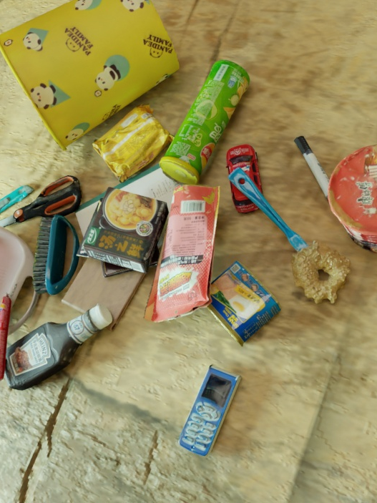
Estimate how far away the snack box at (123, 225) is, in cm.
105.1
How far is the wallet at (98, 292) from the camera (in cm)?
107.0
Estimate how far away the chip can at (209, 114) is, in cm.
110.0
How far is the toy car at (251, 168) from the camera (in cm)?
105.8
